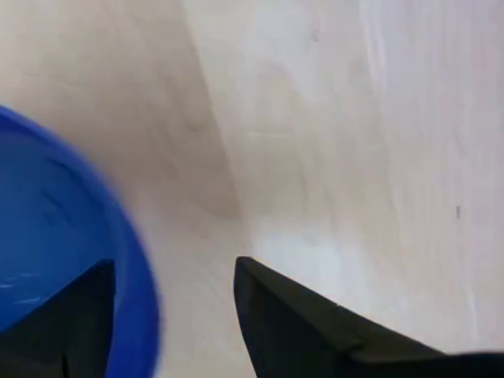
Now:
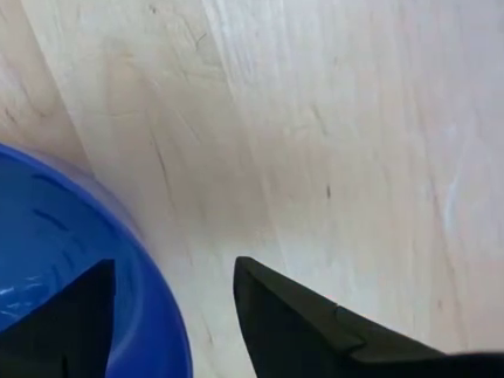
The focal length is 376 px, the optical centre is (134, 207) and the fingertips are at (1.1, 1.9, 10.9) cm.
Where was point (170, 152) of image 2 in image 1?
[314, 176]
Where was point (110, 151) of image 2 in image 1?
[254, 167]
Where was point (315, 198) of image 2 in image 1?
[444, 215]
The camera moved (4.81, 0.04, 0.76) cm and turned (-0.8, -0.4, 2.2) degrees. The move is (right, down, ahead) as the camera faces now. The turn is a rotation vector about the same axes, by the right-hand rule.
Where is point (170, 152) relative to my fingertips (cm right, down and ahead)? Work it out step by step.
Same point in image 1: (314, 176)
Lens distortion: small
Corrected for the turn = (314, 176) rotated by (0.8, 0.4, -2.2) degrees = (316, 164)
Disparity in x = 316 - 170 = 146 px
Pixels from centre = 316 - 134 = 182 px
Depth = (focal length * move right - pixels from centre * move ahead) / disparity = (376 * 4.81 - 182 * 0.76) / 146 = (1808.56 - 138.32) / 146 = 1670.24 / 146 = 11.4 cm
Right of the camera = (x - centre x) * depth / focal length = (170 - 134) * 11.4 / 376 = 1.1 cm
Down from the camera = (y - centre y) * depth / focal length = (152 - 207) * 11.4 / 376 = -1.7 cm
From the fingertips = (right, down, depth) - fingertips = (1.1, -1.7, 11.4) - (1.1, 1.9, 10.9) = (0.0, -3.6, 0.5) cm
Would closing now pinch that exact spot? no
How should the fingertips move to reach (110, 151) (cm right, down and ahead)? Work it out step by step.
Same point in image 1: (254, 167)
Lens distortion: small
Corrected for the turn = (254, 167) rotated by (0.8, 0.4, -2.2) degrees = (255, 157)
Disparity in x = 255 - 110 = 145 px
Pixels from centre = 255 - 134 = 121 px
Depth = (focal length * move right - pixels from centre * move ahead) / disparity = (376 * 4.81 - 121 * 0.76) / 145 = (1808.56 - 91.96) / 145 = 1716.6 / 145 = 11.8 cm
Right of the camera = (x - centre x) * depth / focal length = (110 - 134) * 11.8 / 376 = -0.8 cm
Down from the camera = (y - centre y) * depth / focal length = (151 - 207) * 11.8 / 376 = -1.8 cm
From the fingertips = (right, down, depth) - fingertips = (-0.8, -1.8, 11.8) - (1.1, 1.9, 10.9) = (-1.9, -3.7, 0.9) cm
Would closing now pinch that exact spot? no
